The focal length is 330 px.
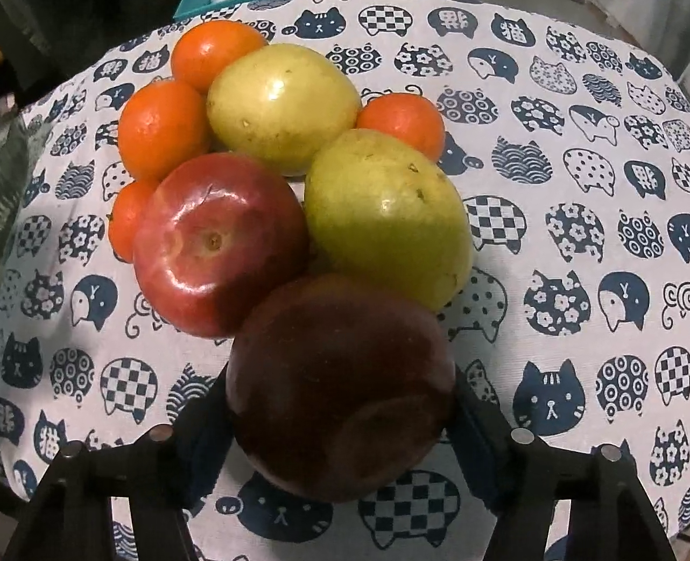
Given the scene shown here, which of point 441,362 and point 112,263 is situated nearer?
point 441,362

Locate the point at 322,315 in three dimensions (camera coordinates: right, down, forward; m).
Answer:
(-0.005, 0.008, 0.080)

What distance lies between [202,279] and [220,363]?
60mm

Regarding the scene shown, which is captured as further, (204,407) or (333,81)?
(333,81)

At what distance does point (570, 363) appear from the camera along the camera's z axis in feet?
0.427

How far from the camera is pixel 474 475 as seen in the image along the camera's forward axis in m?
0.071

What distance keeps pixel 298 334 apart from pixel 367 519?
86 millimetres

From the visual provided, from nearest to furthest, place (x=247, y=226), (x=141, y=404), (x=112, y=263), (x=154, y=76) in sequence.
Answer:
(x=247, y=226)
(x=141, y=404)
(x=112, y=263)
(x=154, y=76)

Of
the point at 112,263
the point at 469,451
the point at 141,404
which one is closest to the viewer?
the point at 469,451

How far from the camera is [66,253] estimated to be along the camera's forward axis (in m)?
0.164

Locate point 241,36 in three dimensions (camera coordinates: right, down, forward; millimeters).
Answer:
(-60, -143, 149)

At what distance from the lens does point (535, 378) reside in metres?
0.130

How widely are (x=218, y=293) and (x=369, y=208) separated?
0.184 feet

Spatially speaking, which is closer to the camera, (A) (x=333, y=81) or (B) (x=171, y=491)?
(B) (x=171, y=491)

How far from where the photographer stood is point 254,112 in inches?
5.09

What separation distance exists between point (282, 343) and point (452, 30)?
0.835 ft

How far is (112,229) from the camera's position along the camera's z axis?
5.32 inches

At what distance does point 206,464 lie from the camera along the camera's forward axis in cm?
7.0

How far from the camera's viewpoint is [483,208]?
16.3cm

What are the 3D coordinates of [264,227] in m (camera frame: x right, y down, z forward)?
(-0.027, -0.018, 0.109)

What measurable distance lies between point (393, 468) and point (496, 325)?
87 mm

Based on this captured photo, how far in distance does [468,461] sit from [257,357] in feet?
0.208

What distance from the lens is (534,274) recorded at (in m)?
0.148
